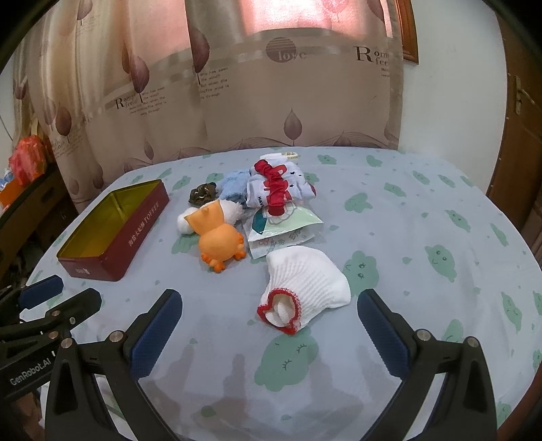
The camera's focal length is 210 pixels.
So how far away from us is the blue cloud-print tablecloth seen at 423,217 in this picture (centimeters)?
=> About 28.7 centimeters from the camera.
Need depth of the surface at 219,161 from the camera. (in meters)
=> I'd estimate 0.557 meters.
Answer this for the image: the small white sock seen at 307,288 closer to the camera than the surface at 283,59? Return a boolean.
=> True
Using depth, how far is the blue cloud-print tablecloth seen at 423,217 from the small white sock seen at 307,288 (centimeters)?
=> 26.7 centimeters or so.
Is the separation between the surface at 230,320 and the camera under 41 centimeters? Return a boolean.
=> True
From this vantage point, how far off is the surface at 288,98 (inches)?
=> About 18.9 inches from the camera.
